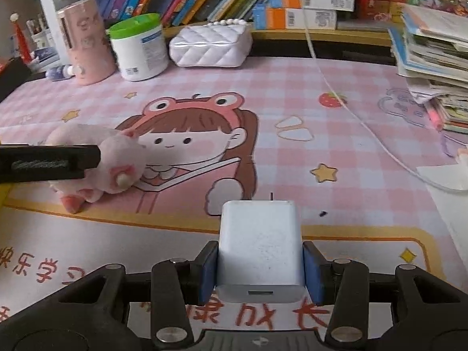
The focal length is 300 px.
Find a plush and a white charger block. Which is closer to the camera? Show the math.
Plush: pixel (117, 160), depth ≈ 23.9 cm
White charger block: pixel (259, 243), depth ≈ 13.1 cm
Compare the depths: 13.1 < 23.9
Closer: white charger block
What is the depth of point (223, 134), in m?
0.34
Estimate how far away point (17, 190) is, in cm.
29.5
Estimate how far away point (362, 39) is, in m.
0.46
